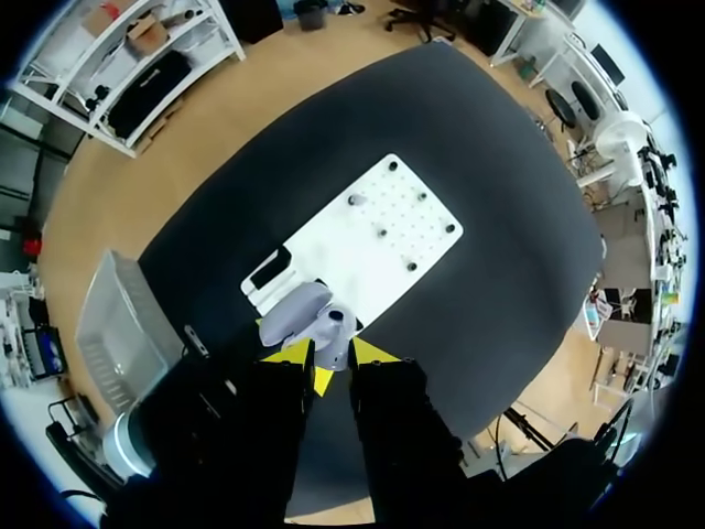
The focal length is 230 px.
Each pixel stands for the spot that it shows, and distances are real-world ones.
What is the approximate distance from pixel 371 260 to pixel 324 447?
1.070 ft

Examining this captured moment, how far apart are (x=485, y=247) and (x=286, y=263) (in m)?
0.294

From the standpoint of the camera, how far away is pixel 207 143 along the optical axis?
3.759ft

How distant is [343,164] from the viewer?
326 millimetres

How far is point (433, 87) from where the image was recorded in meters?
0.331

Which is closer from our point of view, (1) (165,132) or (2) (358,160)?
(2) (358,160)

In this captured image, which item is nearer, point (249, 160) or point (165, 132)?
point (249, 160)

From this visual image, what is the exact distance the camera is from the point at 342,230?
0.314m

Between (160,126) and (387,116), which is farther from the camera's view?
(160,126)

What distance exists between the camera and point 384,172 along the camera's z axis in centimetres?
31.8

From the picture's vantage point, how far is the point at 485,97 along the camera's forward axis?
326 millimetres

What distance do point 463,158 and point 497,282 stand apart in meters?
0.209

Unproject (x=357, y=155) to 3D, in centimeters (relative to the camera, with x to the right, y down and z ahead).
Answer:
(2.7, -15.1, 32.6)

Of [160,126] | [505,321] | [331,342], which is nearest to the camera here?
[331,342]

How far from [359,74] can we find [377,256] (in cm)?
34.3

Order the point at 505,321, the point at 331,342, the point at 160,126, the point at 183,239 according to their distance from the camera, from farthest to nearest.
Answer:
the point at 160,126 → the point at 183,239 → the point at 505,321 → the point at 331,342

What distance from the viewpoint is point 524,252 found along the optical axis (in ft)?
1.004

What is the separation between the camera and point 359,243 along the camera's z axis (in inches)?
12.29

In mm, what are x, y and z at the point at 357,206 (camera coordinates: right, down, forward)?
(25, -69, 316)

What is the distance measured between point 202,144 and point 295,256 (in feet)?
4.413

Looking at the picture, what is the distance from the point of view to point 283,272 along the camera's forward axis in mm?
313

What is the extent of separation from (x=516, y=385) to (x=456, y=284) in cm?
25.4

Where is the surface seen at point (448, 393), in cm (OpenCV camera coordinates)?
(17.6, 22.0, 29.7)
